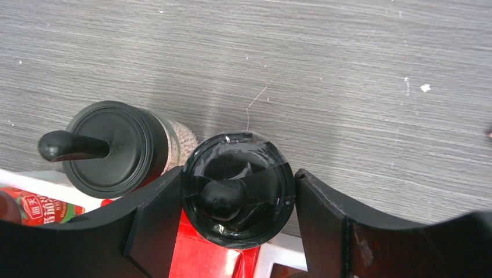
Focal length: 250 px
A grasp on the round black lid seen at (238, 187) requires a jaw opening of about 60 mm.
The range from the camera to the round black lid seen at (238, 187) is 127 mm.
